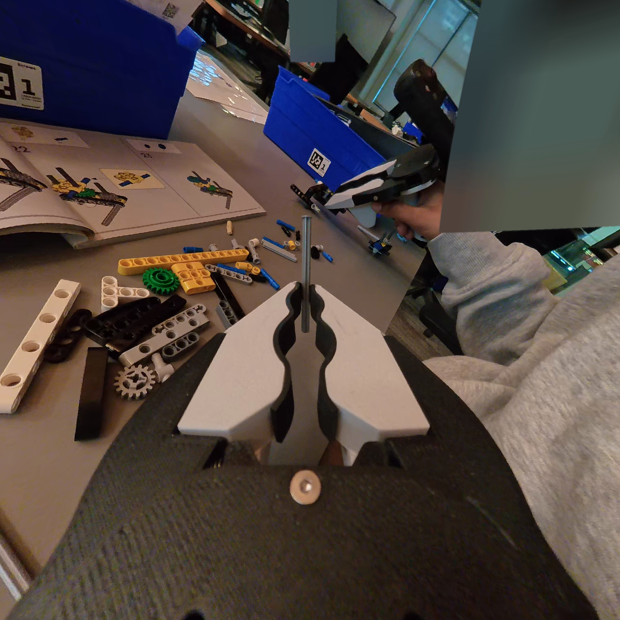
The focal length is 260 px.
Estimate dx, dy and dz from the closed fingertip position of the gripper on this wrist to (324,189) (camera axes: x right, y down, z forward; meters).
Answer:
(0.022, -0.168, 0.241)

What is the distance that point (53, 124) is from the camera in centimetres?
21.3

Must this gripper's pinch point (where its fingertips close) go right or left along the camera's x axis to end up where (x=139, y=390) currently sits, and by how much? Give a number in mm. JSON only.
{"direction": "left", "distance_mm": 85}

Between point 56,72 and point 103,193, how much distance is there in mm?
92

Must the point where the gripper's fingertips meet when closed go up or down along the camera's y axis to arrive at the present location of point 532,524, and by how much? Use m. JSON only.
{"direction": "down", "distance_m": 0.055}

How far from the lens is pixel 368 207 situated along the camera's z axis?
0.356 metres

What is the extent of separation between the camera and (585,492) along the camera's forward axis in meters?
0.126

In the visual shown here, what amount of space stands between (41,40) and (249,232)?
18.2 centimetres

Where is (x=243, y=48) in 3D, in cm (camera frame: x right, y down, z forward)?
(-50.7, -198.8, 197.8)

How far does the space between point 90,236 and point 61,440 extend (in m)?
0.122

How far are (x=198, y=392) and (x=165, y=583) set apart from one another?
40 mm

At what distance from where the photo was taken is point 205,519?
1.81 inches

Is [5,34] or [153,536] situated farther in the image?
[5,34]

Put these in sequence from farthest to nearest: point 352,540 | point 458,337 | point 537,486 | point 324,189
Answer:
point 324,189, point 458,337, point 537,486, point 352,540

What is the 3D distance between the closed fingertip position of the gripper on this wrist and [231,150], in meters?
0.335

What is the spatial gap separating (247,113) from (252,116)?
1.0 centimetres

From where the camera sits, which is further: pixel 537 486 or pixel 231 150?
pixel 231 150

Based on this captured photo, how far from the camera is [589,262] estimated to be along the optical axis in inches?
132.55

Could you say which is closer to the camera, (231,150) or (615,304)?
(615,304)

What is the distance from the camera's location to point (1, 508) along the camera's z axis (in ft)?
0.299

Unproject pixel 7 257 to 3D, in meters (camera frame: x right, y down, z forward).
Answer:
(-0.163, -0.028, 0.140)

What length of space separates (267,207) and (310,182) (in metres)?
0.185

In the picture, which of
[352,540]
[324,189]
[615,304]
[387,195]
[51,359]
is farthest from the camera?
[324,189]

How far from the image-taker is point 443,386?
3.00 inches

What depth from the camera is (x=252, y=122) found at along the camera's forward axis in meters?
0.517

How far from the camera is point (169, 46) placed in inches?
8.85

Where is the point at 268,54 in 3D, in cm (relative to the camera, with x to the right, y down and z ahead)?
(-34.3, -209.2, 213.2)
